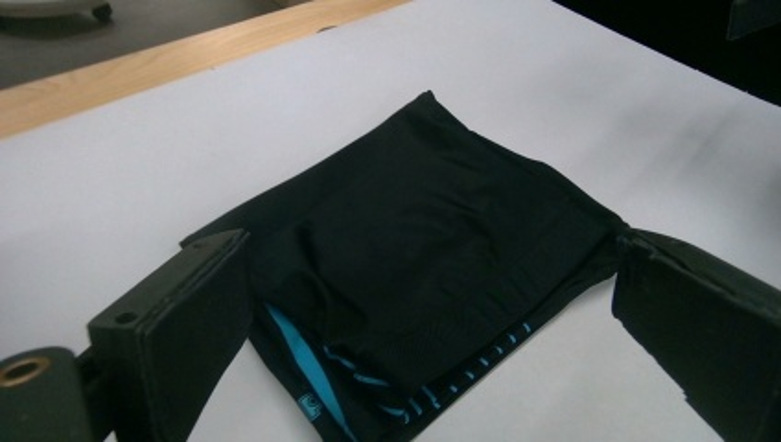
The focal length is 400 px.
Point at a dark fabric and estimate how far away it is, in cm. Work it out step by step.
Pixel: (430, 244)
Edge pixels: (267, 364), (521, 157)
Span in pixels = sqrt((521 - 267)^2 + (364 - 157)^2) = 328 px
Physical span ≈ 19.4 cm
Distance from the camera = focal length * physical span / span in pixels = 400 * 19.4 / 328 = 23.7 cm
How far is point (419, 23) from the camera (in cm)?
42.7
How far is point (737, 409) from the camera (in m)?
0.06
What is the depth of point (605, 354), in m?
0.21
